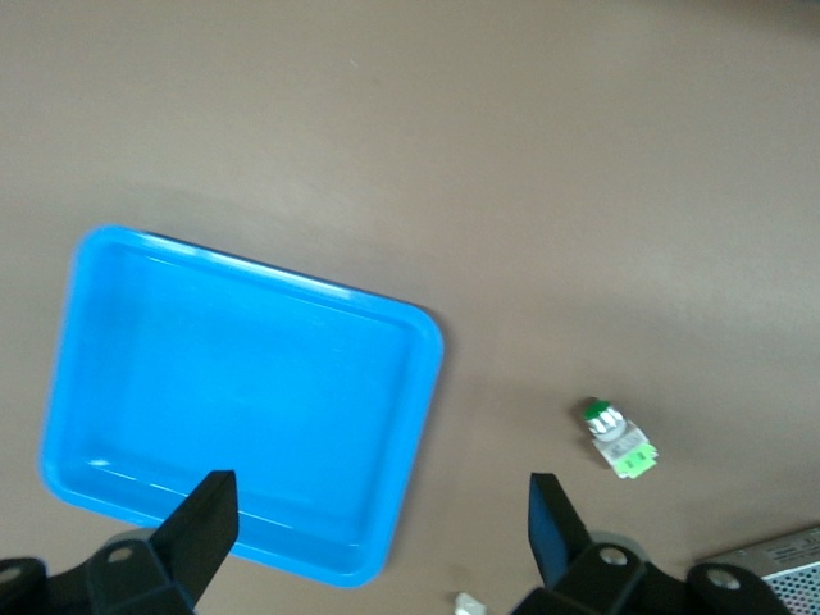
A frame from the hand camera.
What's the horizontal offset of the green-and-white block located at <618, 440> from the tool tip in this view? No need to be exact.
179 millimeters to the right
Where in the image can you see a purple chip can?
I don't see any purple chip can in this image.
